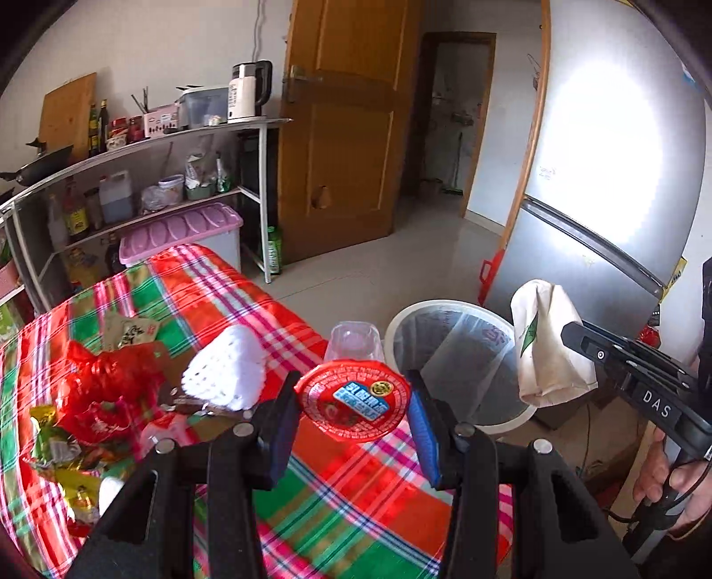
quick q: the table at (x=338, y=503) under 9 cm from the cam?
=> No
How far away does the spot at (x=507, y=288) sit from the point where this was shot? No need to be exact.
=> About 70 cm
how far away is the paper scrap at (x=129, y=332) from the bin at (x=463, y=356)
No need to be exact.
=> About 50 cm
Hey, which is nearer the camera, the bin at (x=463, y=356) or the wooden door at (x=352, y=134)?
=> The bin
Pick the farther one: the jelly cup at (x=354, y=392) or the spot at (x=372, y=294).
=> The spot at (x=372, y=294)
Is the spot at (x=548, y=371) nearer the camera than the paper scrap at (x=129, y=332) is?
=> Yes
